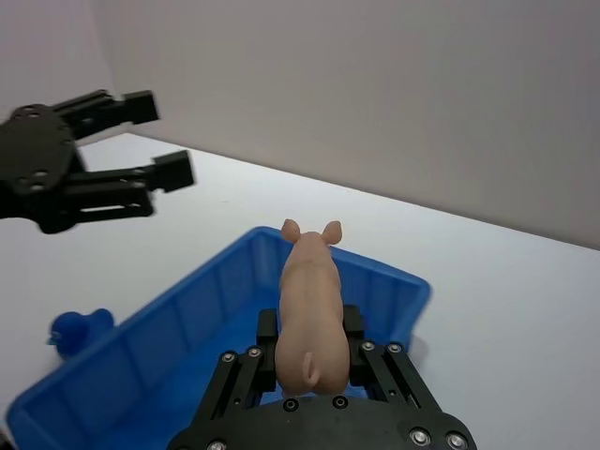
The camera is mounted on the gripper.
Can the camera see the pink pig doll right now? yes
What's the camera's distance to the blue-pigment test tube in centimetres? no blue-pigment test tube visible
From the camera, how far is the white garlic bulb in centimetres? not in view
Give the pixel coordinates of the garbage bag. not visible
